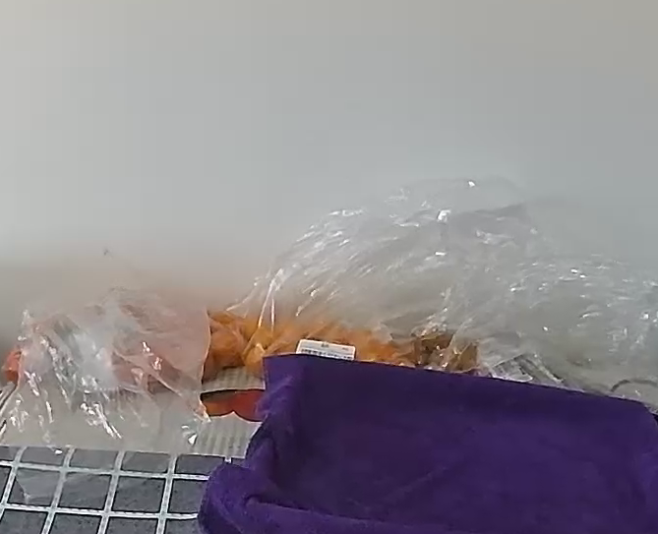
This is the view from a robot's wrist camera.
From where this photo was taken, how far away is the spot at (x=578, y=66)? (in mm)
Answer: approx. 595 mm
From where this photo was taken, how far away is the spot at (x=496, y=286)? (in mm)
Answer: approx. 611 mm
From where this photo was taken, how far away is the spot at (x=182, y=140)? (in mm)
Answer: approx. 614 mm
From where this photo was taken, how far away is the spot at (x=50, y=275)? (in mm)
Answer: approx. 648 mm
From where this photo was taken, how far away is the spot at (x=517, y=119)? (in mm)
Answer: approx. 613 mm
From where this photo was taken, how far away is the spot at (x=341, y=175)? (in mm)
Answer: approx. 629 mm
